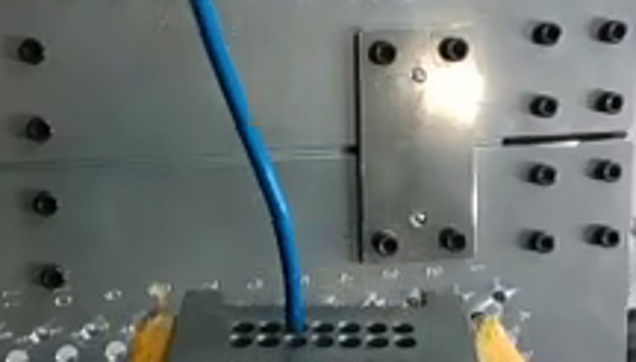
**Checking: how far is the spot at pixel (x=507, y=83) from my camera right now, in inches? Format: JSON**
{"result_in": 15.1}

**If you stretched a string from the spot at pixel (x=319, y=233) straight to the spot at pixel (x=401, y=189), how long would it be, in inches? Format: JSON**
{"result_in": 1.6}

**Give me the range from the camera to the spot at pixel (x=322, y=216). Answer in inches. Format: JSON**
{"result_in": 14.9}

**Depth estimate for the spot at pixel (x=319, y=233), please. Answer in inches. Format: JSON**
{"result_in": 14.9}

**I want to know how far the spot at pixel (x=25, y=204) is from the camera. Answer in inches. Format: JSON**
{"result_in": 14.0}

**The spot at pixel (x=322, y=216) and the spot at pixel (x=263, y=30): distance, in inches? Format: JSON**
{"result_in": 3.2}

